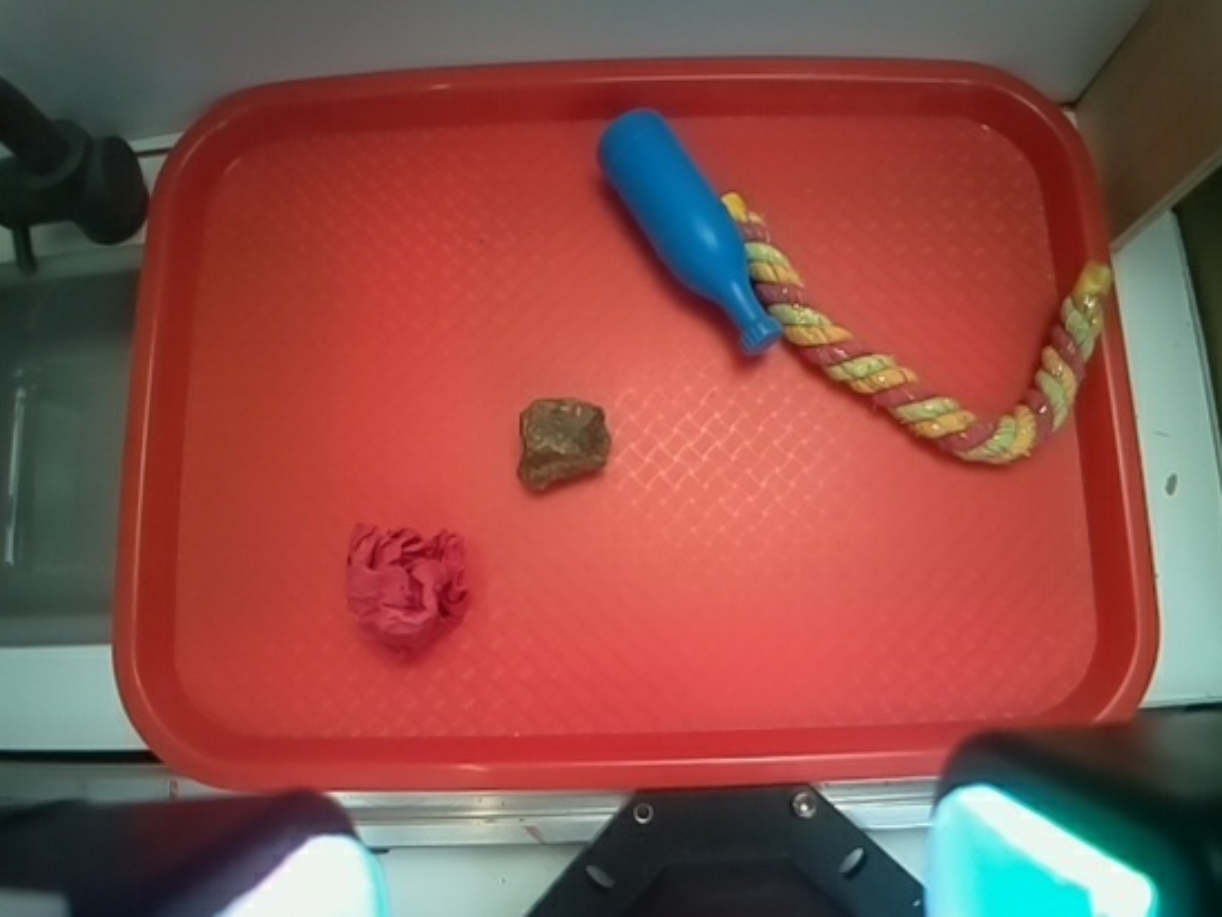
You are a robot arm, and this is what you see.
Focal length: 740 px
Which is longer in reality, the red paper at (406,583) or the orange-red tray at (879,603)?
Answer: The orange-red tray.
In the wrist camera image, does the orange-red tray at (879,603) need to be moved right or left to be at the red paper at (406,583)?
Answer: Left.
